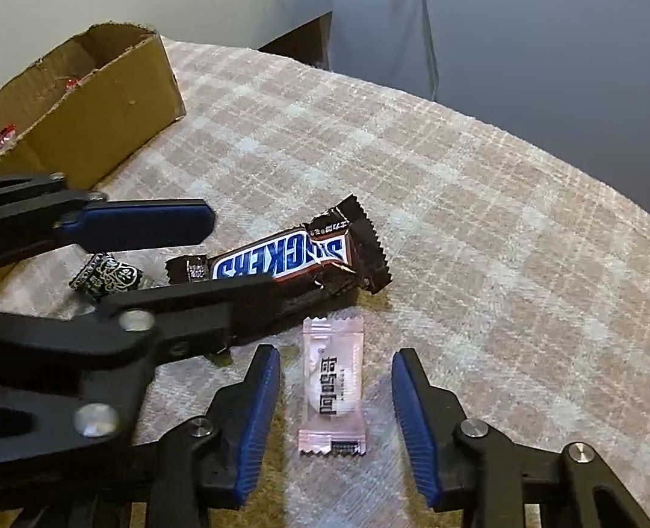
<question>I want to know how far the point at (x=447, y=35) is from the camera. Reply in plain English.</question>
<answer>I'd estimate 508 millimeters.</answer>
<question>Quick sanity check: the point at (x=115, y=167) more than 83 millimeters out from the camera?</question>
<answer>Yes</answer>
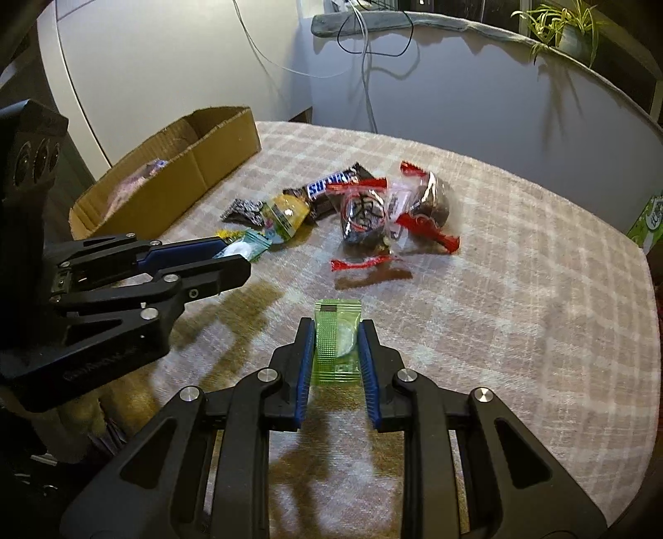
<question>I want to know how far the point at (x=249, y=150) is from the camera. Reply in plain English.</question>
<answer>I'd estimate 293 millimeters.</answer>
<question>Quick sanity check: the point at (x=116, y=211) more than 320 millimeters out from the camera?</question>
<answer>No</answer>
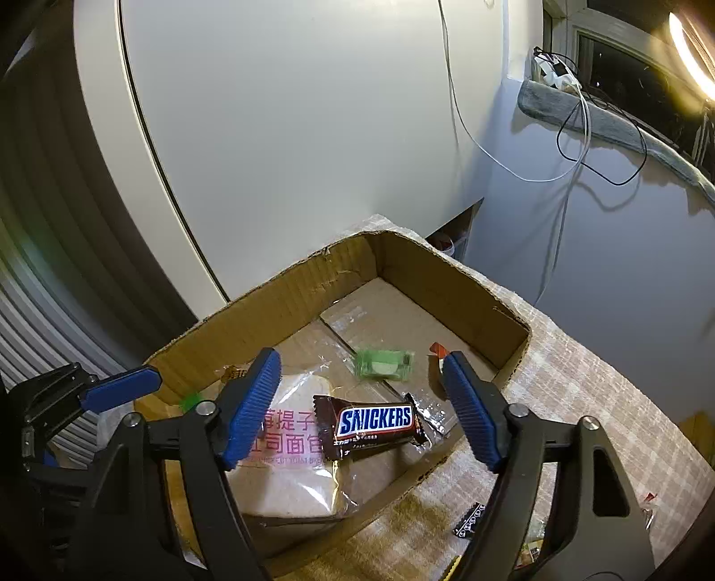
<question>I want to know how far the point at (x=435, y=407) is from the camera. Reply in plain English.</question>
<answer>I'd estimate 187 millimeters.</answer>
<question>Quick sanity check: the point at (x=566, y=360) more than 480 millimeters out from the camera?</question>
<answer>No</answer>
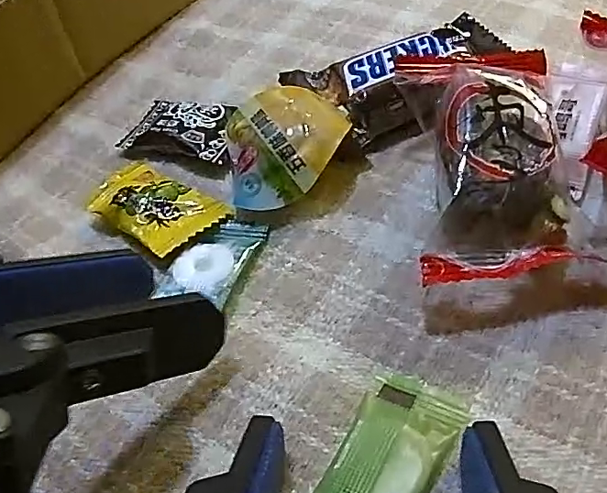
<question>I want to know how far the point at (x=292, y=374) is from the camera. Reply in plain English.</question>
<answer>I'd estimate 141 millimeters.</answer>
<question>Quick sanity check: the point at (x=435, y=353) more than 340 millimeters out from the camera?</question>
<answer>No</answer>
